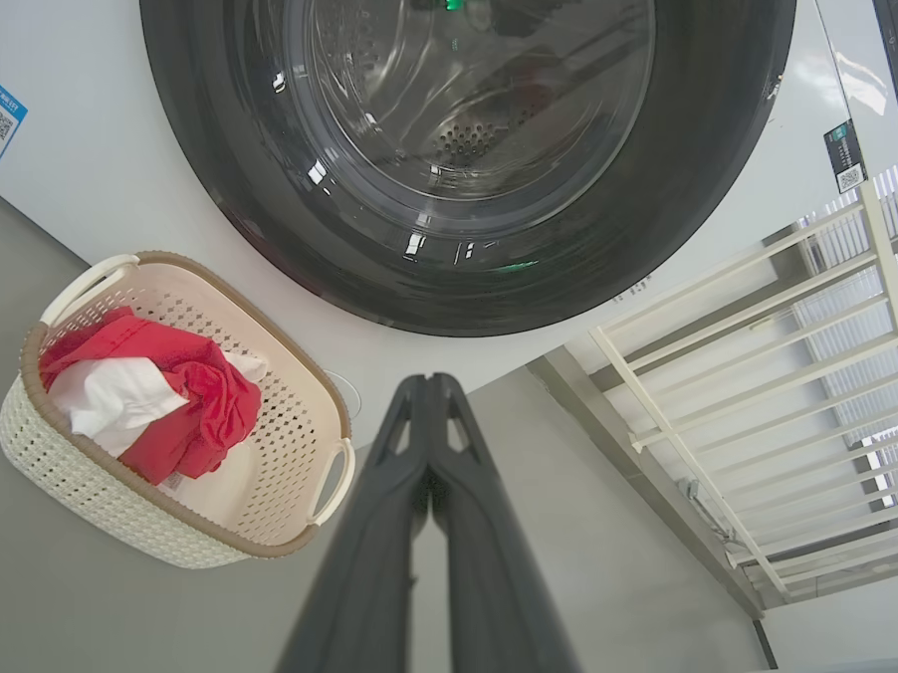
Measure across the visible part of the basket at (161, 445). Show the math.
Actual span ~ 24.2 cm
Edges: (95, 524), (266, 320)
Apparent span = sqrt((266 - 95)**2 + (524 - 320)**2) = 266 px
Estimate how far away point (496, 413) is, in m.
1.28
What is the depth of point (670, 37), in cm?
35.5
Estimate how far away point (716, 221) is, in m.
0.46
